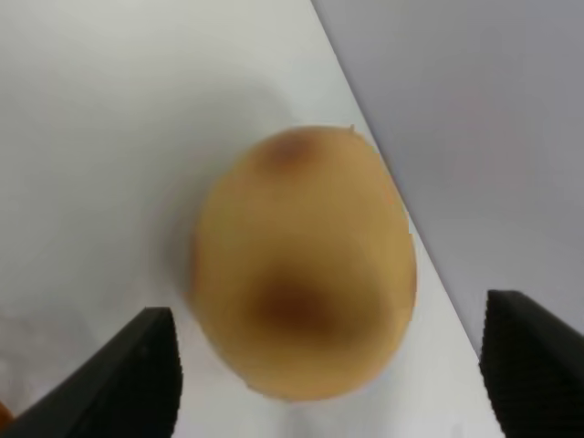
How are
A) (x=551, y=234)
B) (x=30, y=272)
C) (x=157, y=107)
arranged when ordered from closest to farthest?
1. (x=30, y=272)
2. (x=157, y=107)
3. (x=551, y=234)

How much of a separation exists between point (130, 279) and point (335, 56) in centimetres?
14.9

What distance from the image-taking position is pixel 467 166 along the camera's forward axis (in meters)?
0.28

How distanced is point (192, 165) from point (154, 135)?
0.02 m

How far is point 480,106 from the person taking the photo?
0.26 metres

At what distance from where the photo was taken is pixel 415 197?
1.007ft

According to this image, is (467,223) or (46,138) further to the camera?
(467,223)

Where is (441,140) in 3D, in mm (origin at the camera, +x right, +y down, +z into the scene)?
(75, -40, 283)

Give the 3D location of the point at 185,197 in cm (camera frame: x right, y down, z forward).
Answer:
(-3.6, -0.7, 18.6)

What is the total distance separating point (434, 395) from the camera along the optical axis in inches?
10.28

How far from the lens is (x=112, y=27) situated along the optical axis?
0.18 metres

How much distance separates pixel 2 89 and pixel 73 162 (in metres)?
0.03

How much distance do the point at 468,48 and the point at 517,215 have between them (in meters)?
0.09

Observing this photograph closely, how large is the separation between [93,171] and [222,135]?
5.1cm

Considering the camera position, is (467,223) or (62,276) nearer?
(62,276)

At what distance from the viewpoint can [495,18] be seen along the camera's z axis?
0.786 ft

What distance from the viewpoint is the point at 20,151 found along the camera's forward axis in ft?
0.50

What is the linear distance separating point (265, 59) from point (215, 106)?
1.43 inches

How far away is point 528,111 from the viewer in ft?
0.82

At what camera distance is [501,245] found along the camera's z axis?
0.29m

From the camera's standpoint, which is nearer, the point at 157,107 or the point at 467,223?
the point at 157,107

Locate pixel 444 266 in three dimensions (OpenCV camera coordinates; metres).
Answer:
(0.083, 0.026, 0.306)

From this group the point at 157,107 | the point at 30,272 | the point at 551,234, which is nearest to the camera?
the point at 30,272
